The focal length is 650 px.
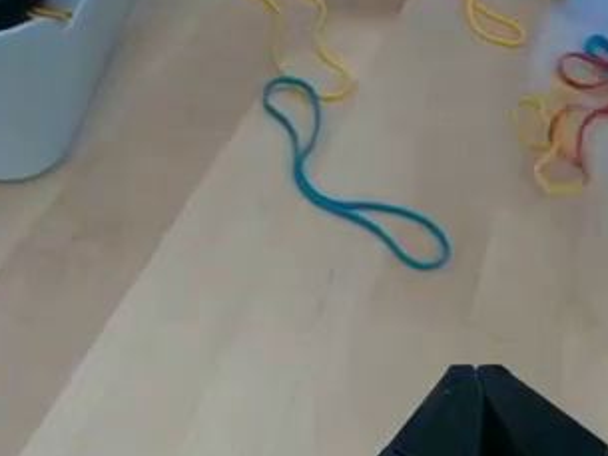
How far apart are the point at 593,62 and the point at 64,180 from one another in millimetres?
346

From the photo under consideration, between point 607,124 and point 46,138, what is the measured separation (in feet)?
1.051

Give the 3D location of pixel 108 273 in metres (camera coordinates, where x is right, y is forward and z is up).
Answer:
(-0.079, 0.279, -0.020)

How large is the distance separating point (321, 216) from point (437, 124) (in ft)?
0.335

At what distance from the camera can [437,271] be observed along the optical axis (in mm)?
305

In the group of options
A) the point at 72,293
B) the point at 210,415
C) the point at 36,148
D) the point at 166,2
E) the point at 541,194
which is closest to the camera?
the point at 210,415

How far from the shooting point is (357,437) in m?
0.248

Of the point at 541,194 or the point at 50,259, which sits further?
the point at 541,194

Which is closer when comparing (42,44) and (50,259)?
(42,44)

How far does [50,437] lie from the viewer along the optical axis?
23.5 cm

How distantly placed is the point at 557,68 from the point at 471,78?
0.071 meters

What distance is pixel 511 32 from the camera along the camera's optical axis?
440 millimetres

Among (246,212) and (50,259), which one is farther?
(246,212)

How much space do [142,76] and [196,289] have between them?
132 mm

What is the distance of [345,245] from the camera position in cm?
30.6

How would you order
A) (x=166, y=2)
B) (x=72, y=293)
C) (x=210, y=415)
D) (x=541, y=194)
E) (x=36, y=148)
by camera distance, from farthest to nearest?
(x=166, y=2), (x=541, y=194), (x=36, y=148), (x=72, y=293), (x=210, y=415)

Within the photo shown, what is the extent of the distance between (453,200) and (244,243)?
0.373 feet

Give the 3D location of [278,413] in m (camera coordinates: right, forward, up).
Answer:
(-0.010, 0.250, -0.072)

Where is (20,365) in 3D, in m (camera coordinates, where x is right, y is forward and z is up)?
(-0.103, 0.250, -0.051)

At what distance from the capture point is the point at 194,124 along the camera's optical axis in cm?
34.0

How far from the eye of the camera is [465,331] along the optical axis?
286 mm

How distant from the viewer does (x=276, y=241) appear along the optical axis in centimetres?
30.2

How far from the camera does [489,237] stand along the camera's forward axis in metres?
0.322
